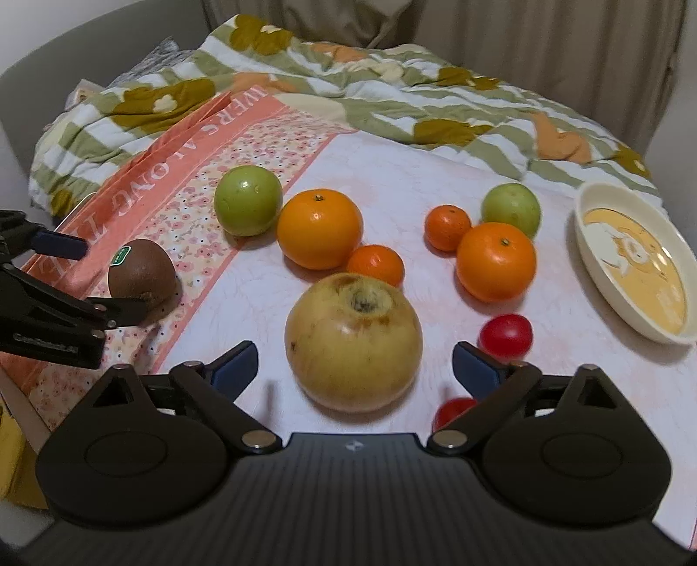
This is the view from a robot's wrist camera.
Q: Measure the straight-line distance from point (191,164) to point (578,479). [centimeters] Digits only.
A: 38.4
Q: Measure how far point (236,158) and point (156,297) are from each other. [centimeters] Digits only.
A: 18.9
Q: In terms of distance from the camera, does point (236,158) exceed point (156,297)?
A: Yes.
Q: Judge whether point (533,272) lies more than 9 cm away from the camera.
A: Yes.
